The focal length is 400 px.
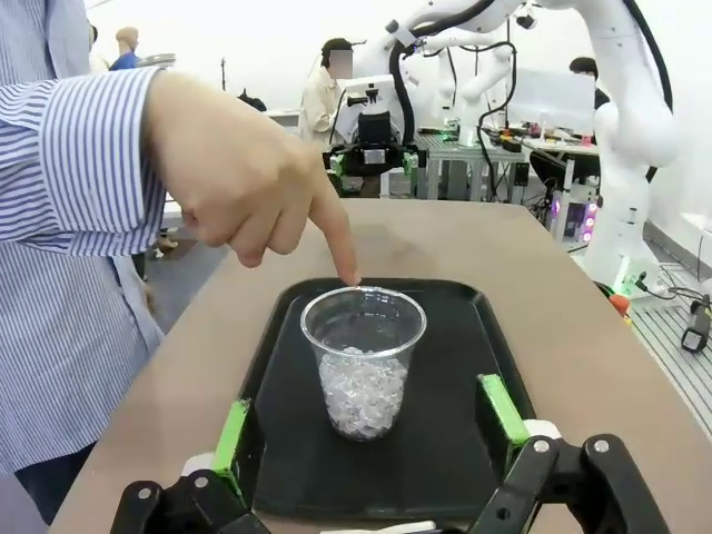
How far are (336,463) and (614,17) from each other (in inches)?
31.40

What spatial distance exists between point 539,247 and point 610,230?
0.19 meters

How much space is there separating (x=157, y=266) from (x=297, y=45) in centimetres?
253.3

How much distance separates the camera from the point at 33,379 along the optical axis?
31.3 centimetres

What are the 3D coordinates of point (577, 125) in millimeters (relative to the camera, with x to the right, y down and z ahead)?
(1306, -1004, 2081)

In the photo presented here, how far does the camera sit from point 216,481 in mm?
95

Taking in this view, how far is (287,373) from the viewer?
400 mm

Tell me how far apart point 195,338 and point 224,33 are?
4.12m

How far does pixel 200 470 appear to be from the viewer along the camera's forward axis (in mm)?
100

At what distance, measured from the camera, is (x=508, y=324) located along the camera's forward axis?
0.47 metres

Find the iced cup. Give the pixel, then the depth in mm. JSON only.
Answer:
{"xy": [363, 357], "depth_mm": 265}

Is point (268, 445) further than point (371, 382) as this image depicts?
Yes

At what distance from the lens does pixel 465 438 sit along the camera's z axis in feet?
1.07

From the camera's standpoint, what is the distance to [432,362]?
1.368 feet

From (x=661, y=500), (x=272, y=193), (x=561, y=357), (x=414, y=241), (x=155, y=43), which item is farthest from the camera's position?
(x=155, y=43)

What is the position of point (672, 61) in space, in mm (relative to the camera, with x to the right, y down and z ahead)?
(2551, -1884, 2209)

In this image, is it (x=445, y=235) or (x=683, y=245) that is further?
(x=683, y=245)

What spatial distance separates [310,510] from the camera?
25.9 cm
